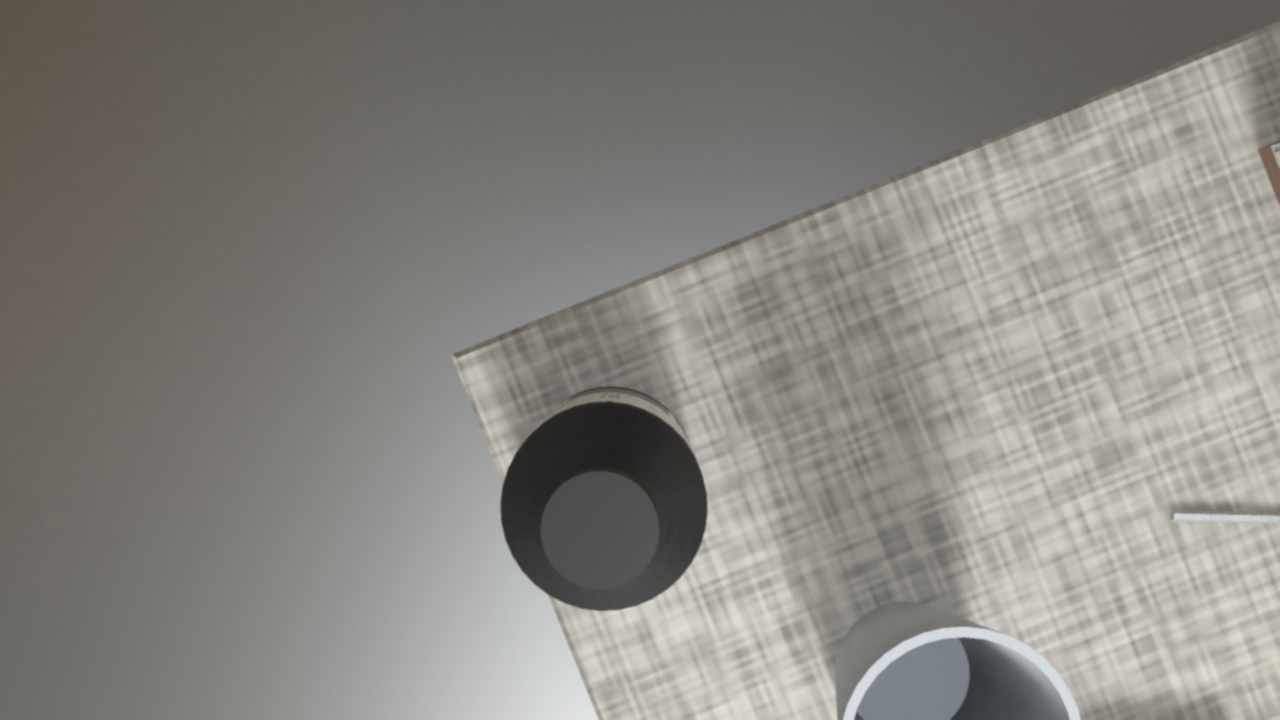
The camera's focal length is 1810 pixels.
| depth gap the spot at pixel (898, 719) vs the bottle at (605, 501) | 171 mm |
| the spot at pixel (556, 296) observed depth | 1335 mm |
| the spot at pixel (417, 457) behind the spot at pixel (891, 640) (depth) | 800 mm |
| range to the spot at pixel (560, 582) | 497 mm |
